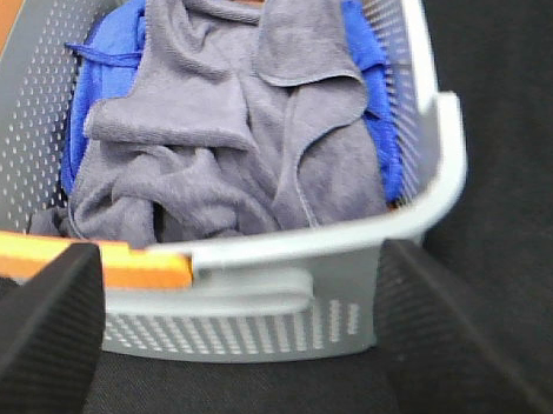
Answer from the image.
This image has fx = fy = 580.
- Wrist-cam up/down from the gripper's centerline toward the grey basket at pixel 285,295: down
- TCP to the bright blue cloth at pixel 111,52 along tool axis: 13.8 in
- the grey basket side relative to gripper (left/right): right
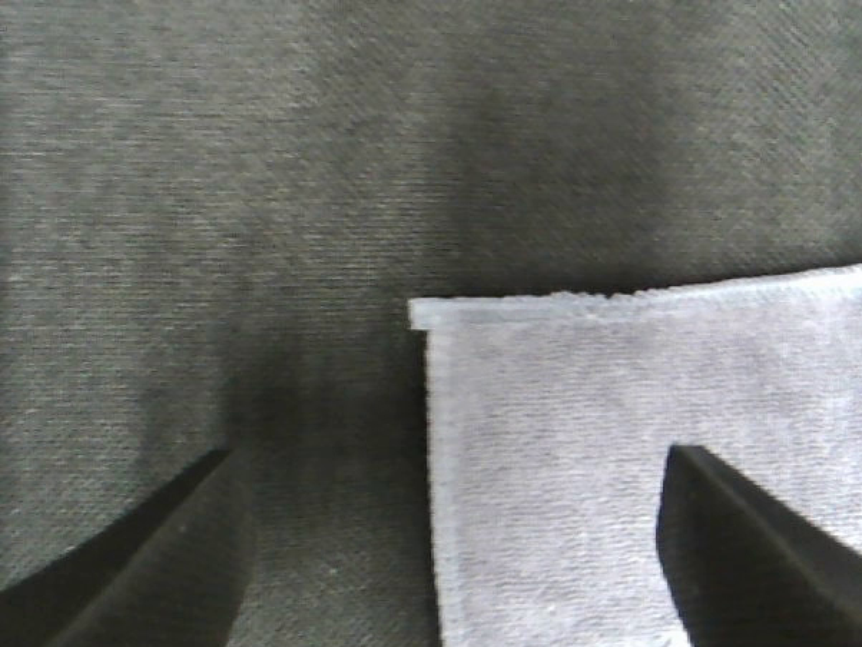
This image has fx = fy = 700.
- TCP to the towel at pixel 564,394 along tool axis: 1.5 in
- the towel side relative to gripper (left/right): right
